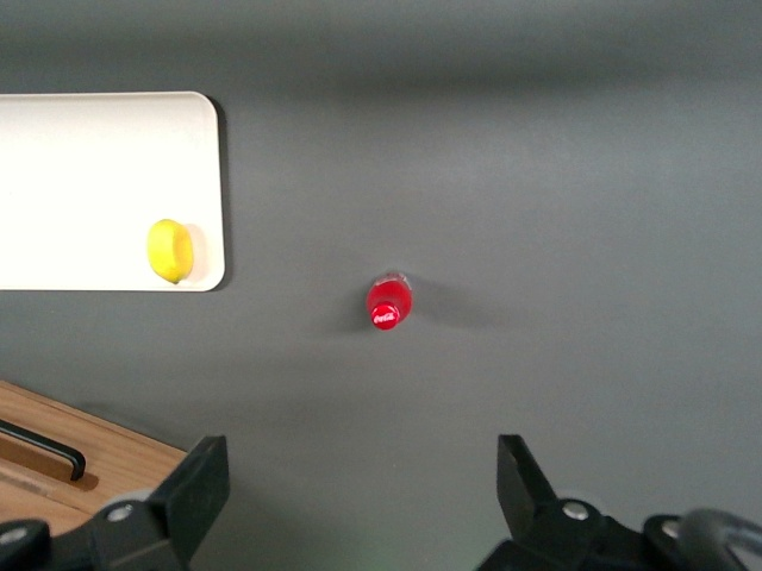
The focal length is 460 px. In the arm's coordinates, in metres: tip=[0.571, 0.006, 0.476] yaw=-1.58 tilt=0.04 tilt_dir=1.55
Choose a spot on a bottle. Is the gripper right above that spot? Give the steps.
Bottle: pixel (389, 296)
Where the gripper would land: (394, 287)
Offset right in the image ≈ -0.005 m
Offset up in the image ≈ -0.007 m
Image right, in the arm's axes = (cos(yaw), sin(yaw)) = (cos(-1.58), sin(-1.58)) = (-0.009, -1.000)
Image up, in the arm's axes = (-sin(yaw), cos(yaw)) = (1.000, -0.009)
Move = offset right * image right + offset up * image up = -0.005 * (-0.009, -1.000) + (-0.007) * (1.000, -0.009) = (-0.007, 0.005) m
Goal = tip + move = (0.571, 0.006) + (-0.007, 0.005) = (0.564, 0.011) m
Distance to move = sqrt((-0.007)^2 + 0.005^2) = 0.009 m
Lined up (within 0.02 m)? 0.009 < 0.02, so yes
